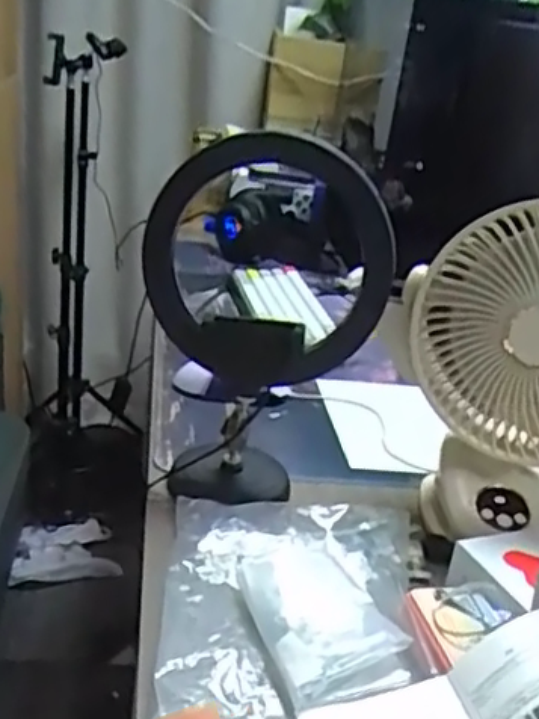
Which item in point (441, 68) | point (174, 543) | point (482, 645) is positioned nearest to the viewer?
point (482, 645)

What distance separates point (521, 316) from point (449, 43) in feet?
2.806

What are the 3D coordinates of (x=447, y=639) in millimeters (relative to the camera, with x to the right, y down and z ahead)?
(118, 185, 548)

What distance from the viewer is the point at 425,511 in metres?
0.752

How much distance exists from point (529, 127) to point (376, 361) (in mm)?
666

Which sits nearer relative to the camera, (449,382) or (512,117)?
(449,382)

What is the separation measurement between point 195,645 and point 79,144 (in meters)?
1.460

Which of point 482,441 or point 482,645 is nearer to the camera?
point 482,645

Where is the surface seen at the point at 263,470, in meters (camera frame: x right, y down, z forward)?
(-0.005, 0.100, 0.757)

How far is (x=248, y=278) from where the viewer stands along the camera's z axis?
1280 millimetres

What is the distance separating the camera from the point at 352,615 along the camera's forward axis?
56.0 cm

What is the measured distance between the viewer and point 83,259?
198.7 centimetres

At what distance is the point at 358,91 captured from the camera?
5.492 feet

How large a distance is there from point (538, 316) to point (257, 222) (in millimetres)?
824

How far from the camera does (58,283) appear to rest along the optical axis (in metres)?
1.700

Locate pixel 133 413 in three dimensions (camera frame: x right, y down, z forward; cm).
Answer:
(-29.7, 11.8, 185.4)

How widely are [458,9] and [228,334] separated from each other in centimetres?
83.4

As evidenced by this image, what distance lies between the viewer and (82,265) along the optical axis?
199.2 centimetres

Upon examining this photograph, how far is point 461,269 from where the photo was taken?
683 mm

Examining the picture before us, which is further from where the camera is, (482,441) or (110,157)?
(110,157)

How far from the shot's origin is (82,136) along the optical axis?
71.56 inches

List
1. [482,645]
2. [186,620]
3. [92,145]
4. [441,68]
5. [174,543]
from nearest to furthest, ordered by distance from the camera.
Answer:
[482,645] → [186,620] → [174,543] → [441,68] → [92,145]

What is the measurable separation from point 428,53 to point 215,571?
101.1 centimetres
